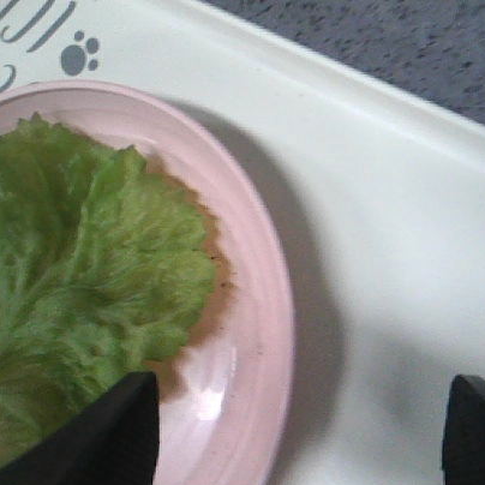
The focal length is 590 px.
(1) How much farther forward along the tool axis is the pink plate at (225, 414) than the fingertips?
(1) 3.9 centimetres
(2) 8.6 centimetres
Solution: 2
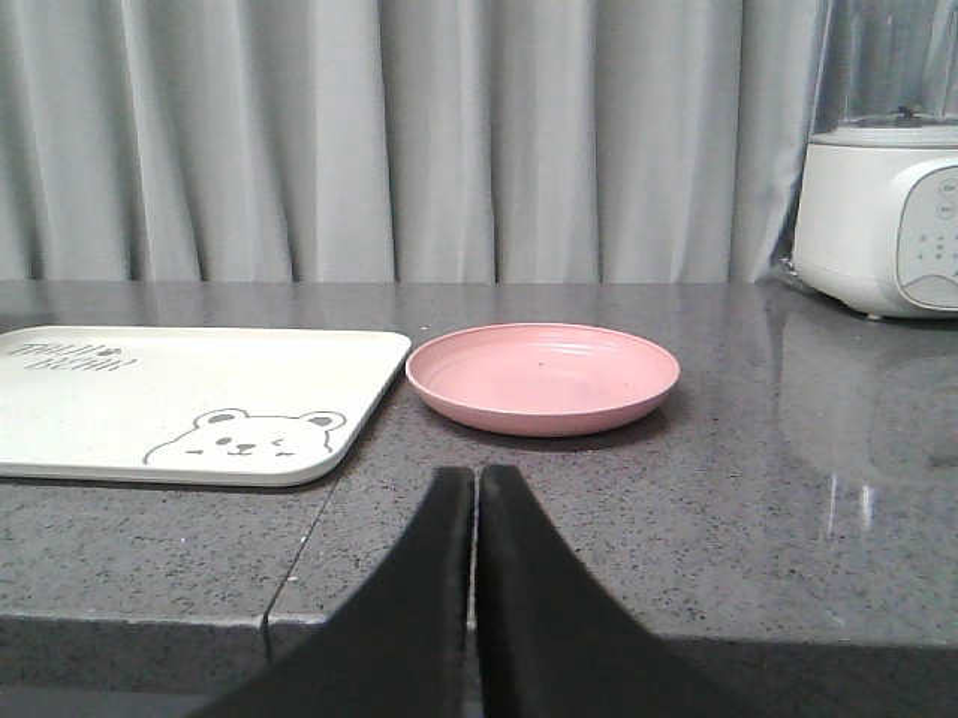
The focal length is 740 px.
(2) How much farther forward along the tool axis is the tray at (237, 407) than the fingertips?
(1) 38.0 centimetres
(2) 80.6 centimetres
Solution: 1
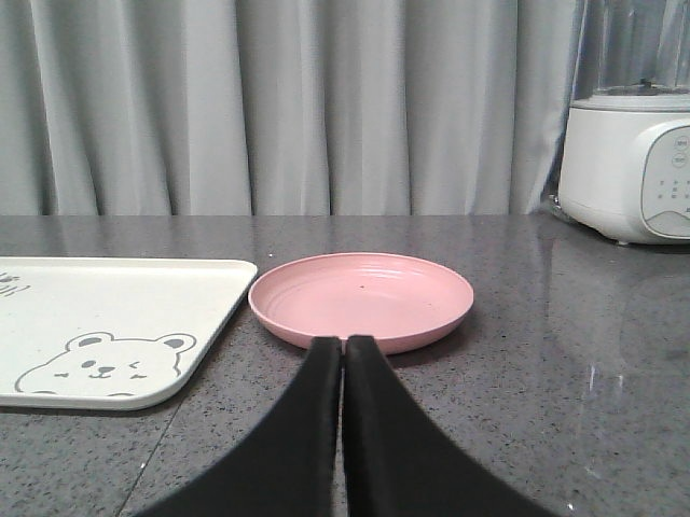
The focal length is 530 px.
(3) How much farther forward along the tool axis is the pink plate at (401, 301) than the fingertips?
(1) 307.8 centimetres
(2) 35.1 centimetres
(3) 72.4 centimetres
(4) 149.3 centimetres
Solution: 2
